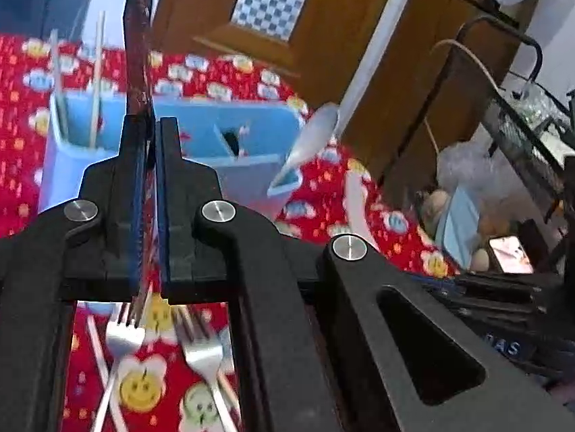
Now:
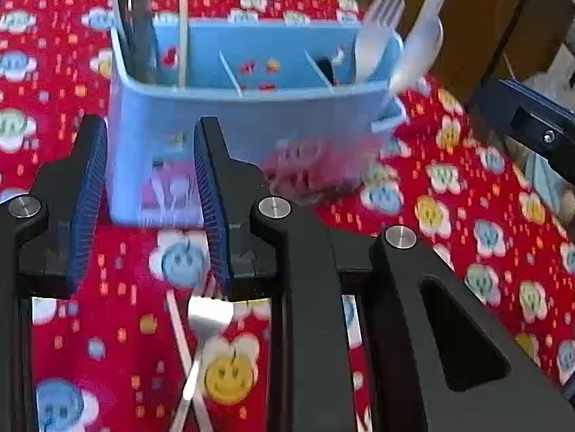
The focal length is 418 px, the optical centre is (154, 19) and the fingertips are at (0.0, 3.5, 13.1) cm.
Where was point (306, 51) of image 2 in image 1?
[214, 124]
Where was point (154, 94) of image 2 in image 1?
[82, 156]
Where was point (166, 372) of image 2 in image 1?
[87, 382]
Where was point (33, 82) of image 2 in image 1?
out of view
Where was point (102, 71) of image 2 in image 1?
[39, 128]
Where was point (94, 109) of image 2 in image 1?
[30, 160]
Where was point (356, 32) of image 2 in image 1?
[261, 112]
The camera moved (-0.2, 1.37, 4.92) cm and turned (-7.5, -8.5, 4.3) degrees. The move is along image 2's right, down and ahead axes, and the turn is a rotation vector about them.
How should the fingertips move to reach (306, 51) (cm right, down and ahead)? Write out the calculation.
In image 1: (214, 124)
Lens distortion: too large to triangulate
Estimated depth ≈ 25.8 cm
Right of the camera ≈ 9.8 cm
Down from the camera ≈ 2.1 cm
Offset = (right, down, depth) − fingertips = (9.8, 2.1, 25.8) − (0.0, 3.5, 13.1) = (9.8, -1.4, 12.7) cm
Would closing now pinch that exact spot? no
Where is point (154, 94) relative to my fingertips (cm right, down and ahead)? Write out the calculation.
In image 1: (82, 156)
Lens distortion: small
Corrected for the turn = (82, 156) rotated by (7.5, 8.5, -4.3) degrees = (154, 99)
Disparity in y = 99 − 94 = 5 px, too small to triangulate
Estimated depth ≈ 17.8 cm
Right of the camera = (x − centre x) × depth ÷ focal length = (154 − 154) × 17.8 ÷ 418 = 0.0 cm
Down from the camera = (y − centre y) × depth ÷ focal length = (94 − 19) × 17.8 ÷ 418 = 3.2 cm
Offset = (right, down, depth) − fingertips = (0.0, 3.2, 17.8) − (0.0, 3.5, 13.1) = (0.0, -0.3, 4.7) cm
Would closing now pinch that exact spot? no
